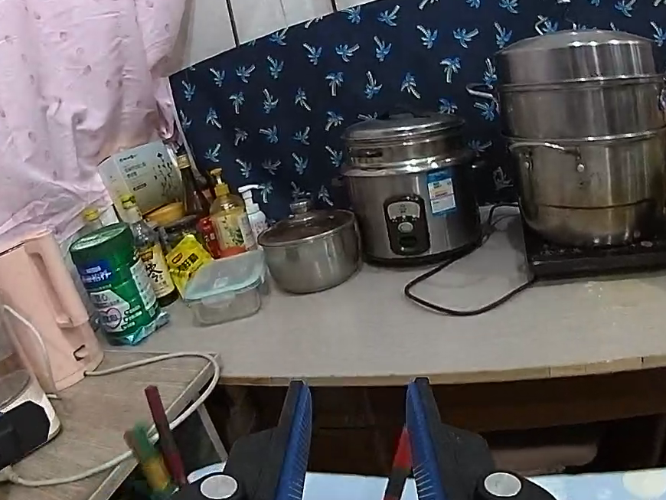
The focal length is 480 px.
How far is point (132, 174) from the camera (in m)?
1.028
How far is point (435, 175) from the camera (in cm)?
79.5
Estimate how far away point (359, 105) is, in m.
1.041
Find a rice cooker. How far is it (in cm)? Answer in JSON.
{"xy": [408, 174], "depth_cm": 79.2}
